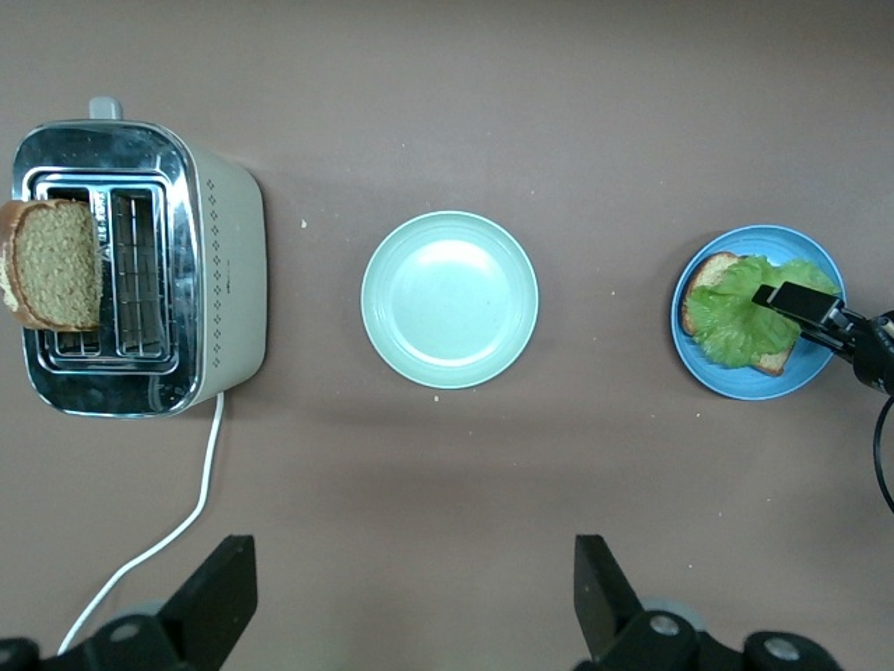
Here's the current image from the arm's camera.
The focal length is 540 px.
[request] how far forward along the gripper's axis is the toaster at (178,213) relative to the finger tips
[reply] ~29 centimetres
[request] to point at the toaster how must the gripper move in left right and up down
[reply] left 22 centimetres and up 14 centimetres
